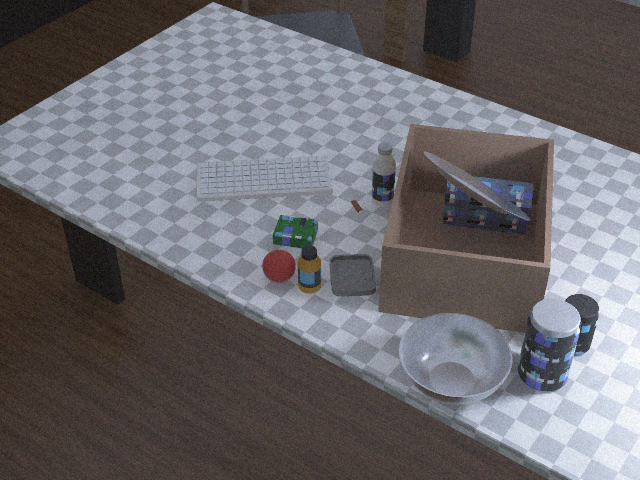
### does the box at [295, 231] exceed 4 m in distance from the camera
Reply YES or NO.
NO

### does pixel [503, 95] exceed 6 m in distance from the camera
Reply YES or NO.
NO

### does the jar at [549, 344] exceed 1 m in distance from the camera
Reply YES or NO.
YES

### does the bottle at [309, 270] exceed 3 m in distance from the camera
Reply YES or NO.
NO

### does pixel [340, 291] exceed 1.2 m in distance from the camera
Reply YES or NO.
YES

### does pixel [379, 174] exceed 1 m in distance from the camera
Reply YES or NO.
YES

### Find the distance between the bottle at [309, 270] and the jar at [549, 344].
roughly 0.48 m

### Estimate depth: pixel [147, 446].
Approximately 2.72 m.

